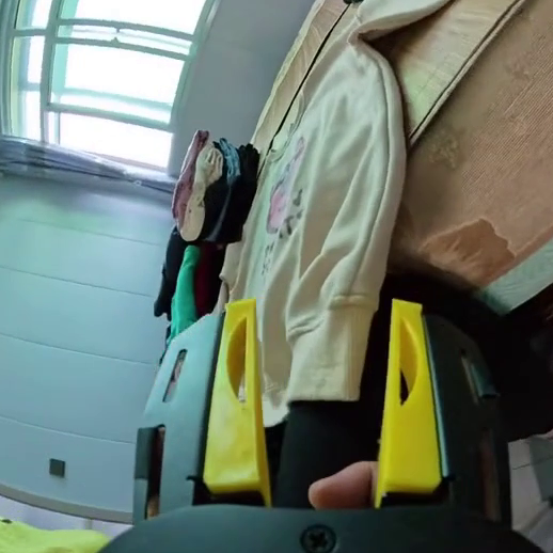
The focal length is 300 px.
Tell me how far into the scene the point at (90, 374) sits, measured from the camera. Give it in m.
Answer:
1.78m
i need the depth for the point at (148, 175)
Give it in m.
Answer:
2.73m
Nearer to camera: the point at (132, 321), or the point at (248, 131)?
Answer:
The point at (132, 321)
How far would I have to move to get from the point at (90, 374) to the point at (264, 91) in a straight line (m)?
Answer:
2.43m
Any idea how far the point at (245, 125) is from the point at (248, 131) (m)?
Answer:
0.06m
